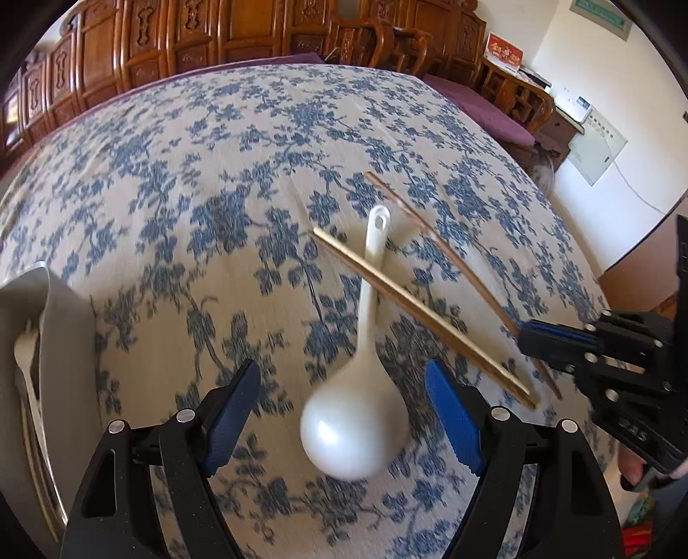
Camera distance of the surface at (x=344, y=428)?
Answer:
Around 10.4 cm.
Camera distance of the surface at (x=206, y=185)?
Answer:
Around 18.9 cm.
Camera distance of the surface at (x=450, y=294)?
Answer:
Around 17.8 cm.
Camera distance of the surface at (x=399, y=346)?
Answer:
Around 15.4 cm.
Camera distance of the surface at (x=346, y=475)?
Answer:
Around 10.4 cm.
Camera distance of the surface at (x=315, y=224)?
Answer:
Around 18.6 cm.
